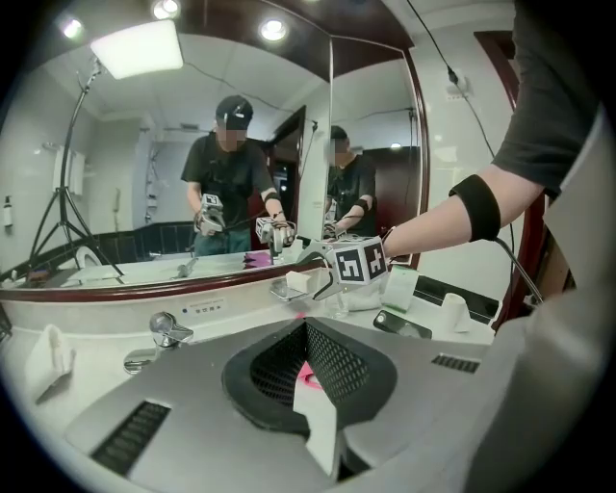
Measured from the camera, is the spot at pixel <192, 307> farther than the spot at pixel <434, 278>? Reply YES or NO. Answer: NO.
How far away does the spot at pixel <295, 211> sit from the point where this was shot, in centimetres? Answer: 112 cm.
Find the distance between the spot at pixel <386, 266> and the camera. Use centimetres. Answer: 23 cm.
